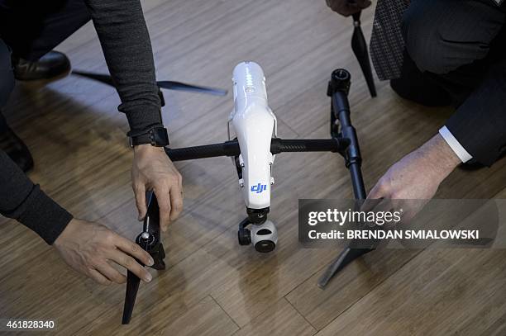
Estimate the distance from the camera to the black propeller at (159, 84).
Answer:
210 centimetres
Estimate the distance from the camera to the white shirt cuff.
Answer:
166 centimetres
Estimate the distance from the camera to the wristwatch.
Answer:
169 centimetres
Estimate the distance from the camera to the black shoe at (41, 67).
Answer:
224 centimetres
